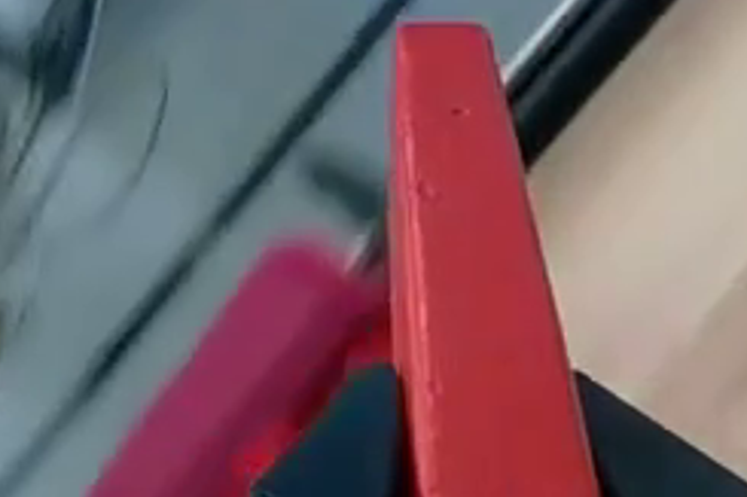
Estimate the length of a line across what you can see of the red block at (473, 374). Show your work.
Real size ≈ 1.5 cm
Endpoints: (402, 378), (569, 370)
Size in the image = √((569 - 402)² + (378 - 370)²) = 167 px
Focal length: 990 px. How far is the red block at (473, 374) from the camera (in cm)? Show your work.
Distance = focal length · real size / size in the image = 990 · 1.5 / 167 = 8.9 cm
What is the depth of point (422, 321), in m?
0.097
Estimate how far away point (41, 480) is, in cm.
193.9
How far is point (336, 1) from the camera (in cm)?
209.5
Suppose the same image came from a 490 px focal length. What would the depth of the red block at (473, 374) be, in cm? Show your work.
Distance = focal length · real size / size in the image = 490 · 1.5 / 167 = 4.4 cm
